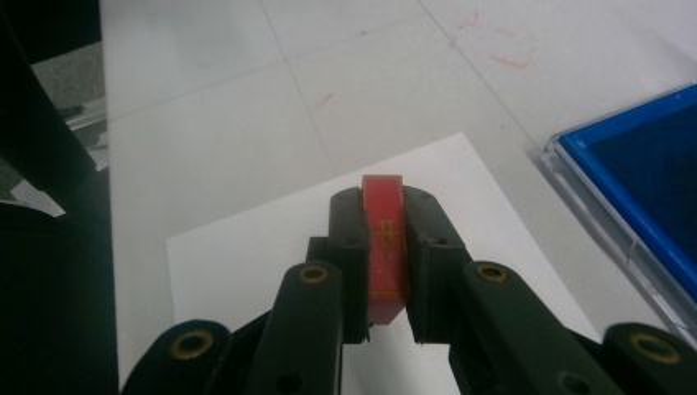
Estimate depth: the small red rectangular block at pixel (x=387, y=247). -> ~8.9 centimeters
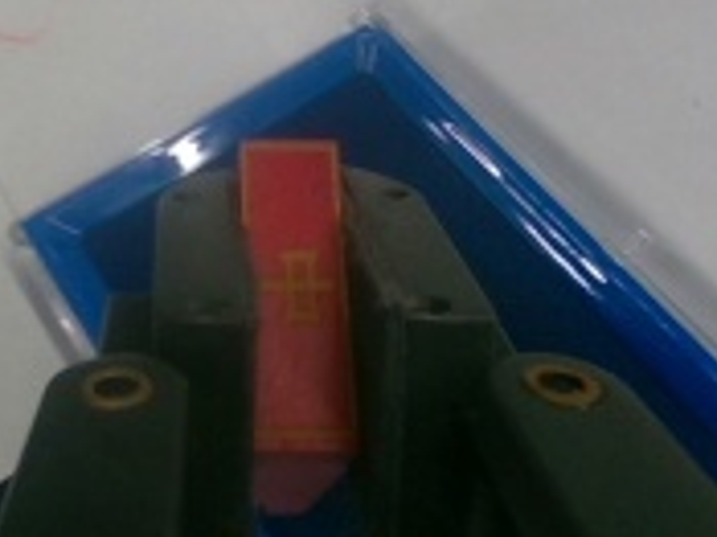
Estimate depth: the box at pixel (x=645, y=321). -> ~15.6 centimeters
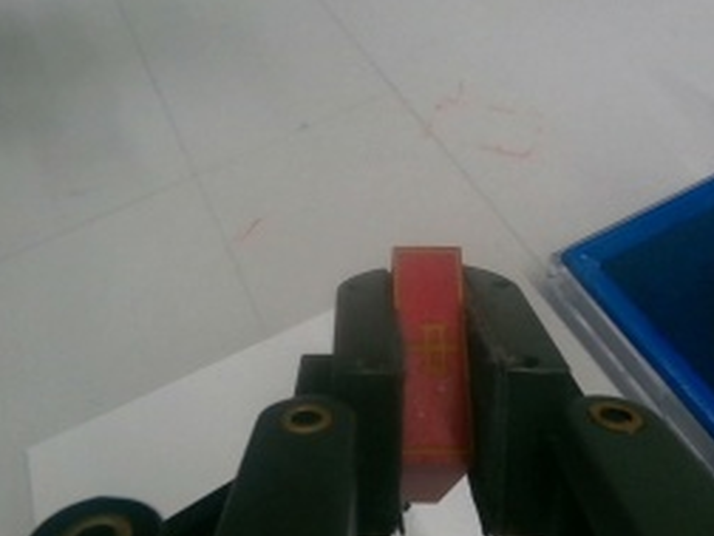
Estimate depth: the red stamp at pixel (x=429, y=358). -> ~9.0 centimeters
